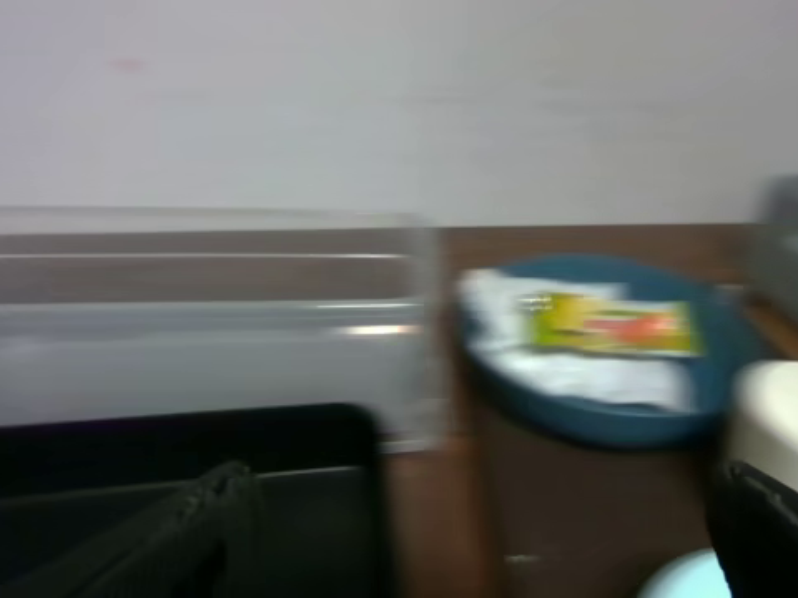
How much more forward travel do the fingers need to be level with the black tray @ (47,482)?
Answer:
About 136 mm.
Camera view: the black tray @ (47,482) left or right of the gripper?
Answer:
Confirmed: left.
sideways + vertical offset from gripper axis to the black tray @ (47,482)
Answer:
Move 226 mm left and 136 mm down.
